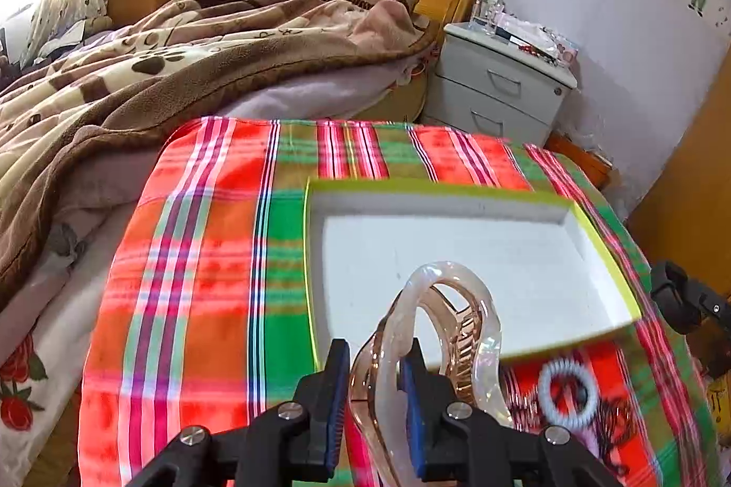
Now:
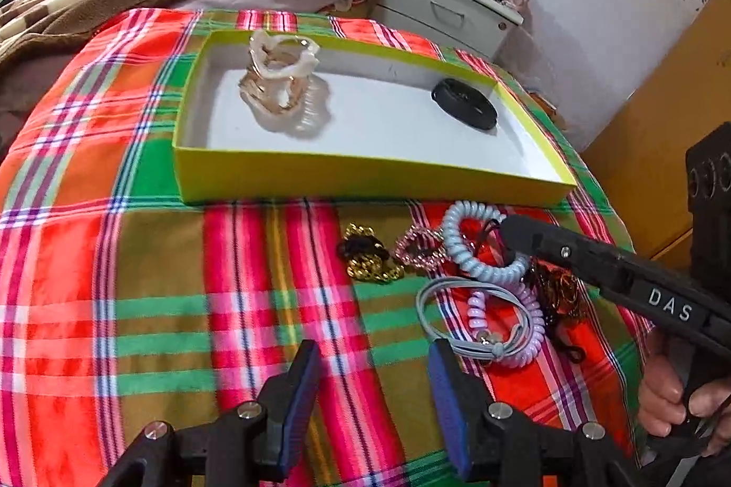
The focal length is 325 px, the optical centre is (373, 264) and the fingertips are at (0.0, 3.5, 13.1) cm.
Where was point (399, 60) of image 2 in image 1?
[488, 196]
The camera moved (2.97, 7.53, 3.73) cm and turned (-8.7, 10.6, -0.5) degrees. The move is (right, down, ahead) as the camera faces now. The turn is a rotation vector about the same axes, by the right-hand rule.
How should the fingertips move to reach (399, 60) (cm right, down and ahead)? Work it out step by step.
Match in image 1: (488, 196)
Lens distortion: too large to triangulate
Depth ≈ 24.7 cm
Right of the camera ≈ 2.3 cm
Down from the camera ≈ -18.2 cm
From the fingertips = (right, down, depth) - fingertips = (2.3, -18.2, 24.7) - (0.0, 3.5, 13.1) = (2.3, -21.7, 11.6) cm
Between the fingers? no
